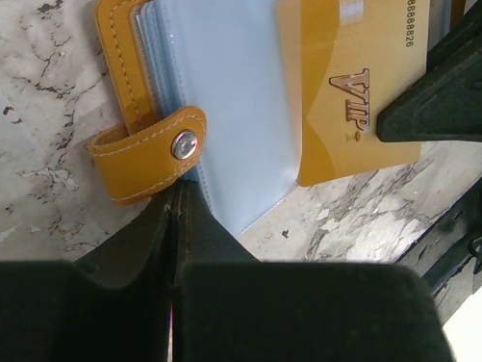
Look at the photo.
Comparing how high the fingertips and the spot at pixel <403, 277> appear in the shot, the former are higher.
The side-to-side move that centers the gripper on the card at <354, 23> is 6 centimeters to the right.
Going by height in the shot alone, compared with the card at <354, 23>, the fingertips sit lower.
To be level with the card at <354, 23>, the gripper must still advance 4 centimeters.
